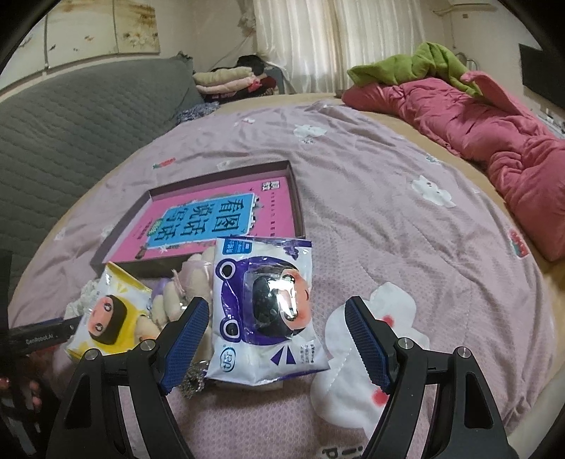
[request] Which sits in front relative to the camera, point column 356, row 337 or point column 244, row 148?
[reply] point column 356, row 337
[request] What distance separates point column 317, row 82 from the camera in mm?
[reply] 2143 mm
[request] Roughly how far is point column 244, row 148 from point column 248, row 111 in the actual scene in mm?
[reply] 518 mm
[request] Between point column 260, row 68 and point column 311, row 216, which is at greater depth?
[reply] point column 260, row 68
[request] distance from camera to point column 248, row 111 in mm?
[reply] 873 mm
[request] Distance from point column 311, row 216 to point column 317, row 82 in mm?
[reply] 2724 mm
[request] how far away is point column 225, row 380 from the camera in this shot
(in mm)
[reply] 100 mm
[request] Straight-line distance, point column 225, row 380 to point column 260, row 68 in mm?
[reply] 2701 mm
